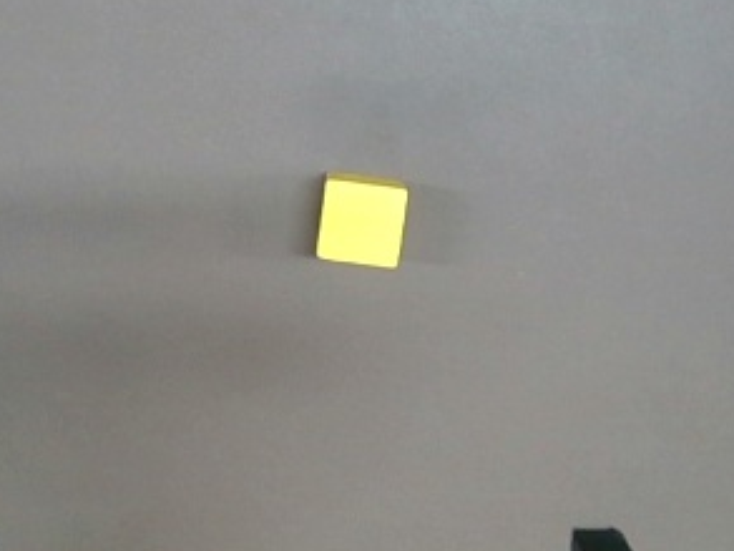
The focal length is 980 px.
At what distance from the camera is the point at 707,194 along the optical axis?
63.2 centimetres

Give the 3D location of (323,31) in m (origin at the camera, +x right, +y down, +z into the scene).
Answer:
(-0.028, -0.155, 0.607)

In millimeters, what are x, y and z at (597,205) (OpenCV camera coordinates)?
(149, -46, 633)

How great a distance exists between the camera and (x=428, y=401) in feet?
2.168

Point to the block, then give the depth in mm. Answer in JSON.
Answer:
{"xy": [363, 225], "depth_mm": 589}

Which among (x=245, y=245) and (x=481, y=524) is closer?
(x=245, y=245)

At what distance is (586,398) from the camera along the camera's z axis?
2.170 ft

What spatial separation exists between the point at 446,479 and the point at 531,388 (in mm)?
85

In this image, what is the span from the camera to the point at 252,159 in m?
0.624

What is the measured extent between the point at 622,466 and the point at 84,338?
37.1cm

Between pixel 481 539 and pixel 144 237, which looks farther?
pixel 481 539

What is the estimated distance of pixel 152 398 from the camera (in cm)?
65.8

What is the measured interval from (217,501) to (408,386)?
0.153 metres

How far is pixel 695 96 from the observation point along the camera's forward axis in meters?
0.618

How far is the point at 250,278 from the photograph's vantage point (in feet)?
2.103

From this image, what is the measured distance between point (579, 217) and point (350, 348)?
0.173 meters

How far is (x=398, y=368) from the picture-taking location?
656 millimetres
